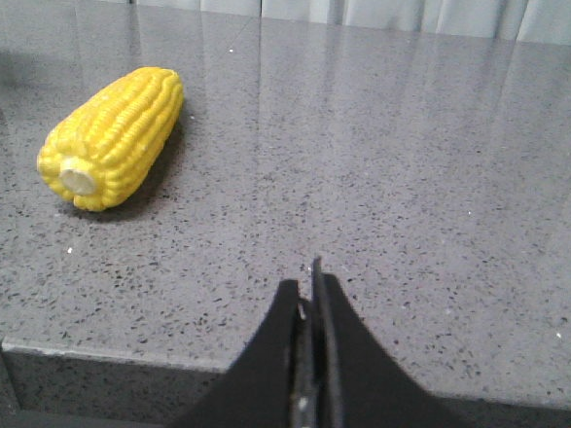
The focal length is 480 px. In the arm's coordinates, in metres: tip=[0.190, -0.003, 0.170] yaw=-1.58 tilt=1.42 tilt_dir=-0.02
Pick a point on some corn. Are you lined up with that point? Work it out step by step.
Corn: pixel (99, 155)
Going straight down, the gripper lands: below the image
Gap right in the image ≈ -0.101 m
Gap up in the image ≈ 0.126 m
Image right, in the arm's axes = (cos(yaw), sin(yaw)) = (cos(-1.58), sin(-1.58)) = (-0.009, -1.000)
Image up, in the arm's axes = (-sin(yaw), cos(yaw)) = (1.000, -0.009)
Move = gap right * image right + gap up * image up = -0.101 * (-0.009, -1.000) + 0.126 * (1.000, -0.009) = (0.127, 0.100) m
New position = tip + move = (0.190, -0.003) + (0.127, 0.100) = (0.317, 0.097) m
Length of the move = sqrt(0.127^2 + 0.100^2) = 0.162 m
Lined up (within 0.02 m)? 0.162 >= 0.02, so no
